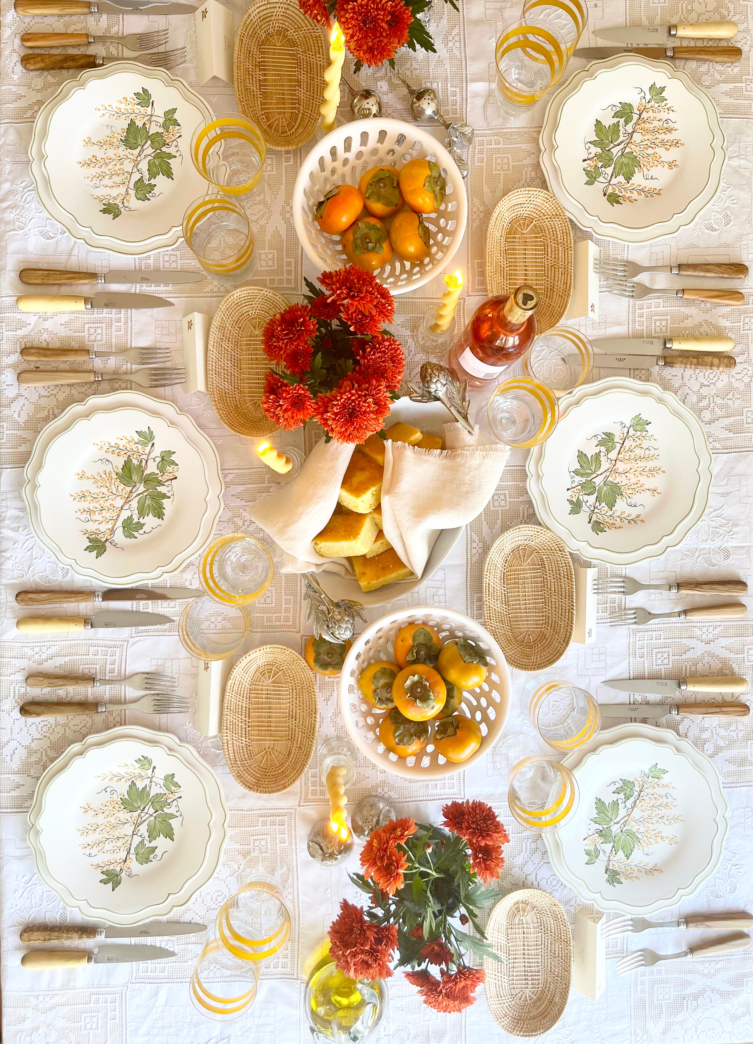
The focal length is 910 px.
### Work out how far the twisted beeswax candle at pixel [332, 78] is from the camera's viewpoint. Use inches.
40.0 inches

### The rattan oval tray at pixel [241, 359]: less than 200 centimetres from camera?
yes

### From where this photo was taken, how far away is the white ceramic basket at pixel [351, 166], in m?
1.140 metres

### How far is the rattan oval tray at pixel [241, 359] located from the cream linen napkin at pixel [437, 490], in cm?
33.1 centimetres

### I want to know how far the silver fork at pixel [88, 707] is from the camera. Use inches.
46.6 inches

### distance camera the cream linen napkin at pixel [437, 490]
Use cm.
103.5 centimetres

